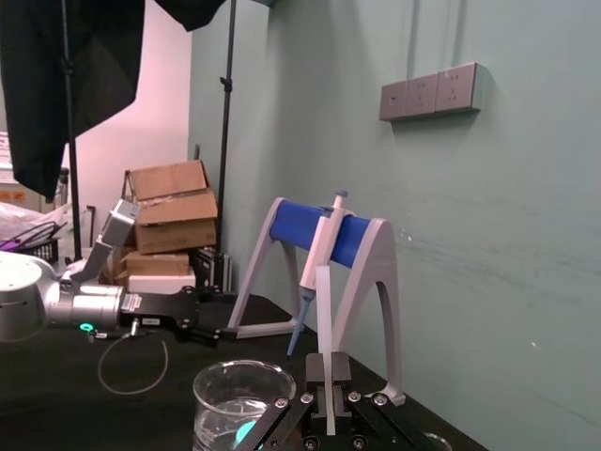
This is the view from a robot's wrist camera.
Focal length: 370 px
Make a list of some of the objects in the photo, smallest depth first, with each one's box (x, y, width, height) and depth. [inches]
clear glass beaker: [193, 360, 103, 91], 14.9 in
blue and white pipette stand: [223, 198, 182, 207], 18.3 in
grey wall socket: [379, 62, 111, 60], 28.9 in
black light stand: [216, 0, 21, 253], 45.7 in
clear plastic bag: [0, 203, 72, 38], 47.4 in
white box: [128, 271, 67, 23], 66.8 in
brown cardboard box: [124, 252, 66, 23], 68.8 in
brown cardboard box: [126, 161, 91, 94], 72.0 in

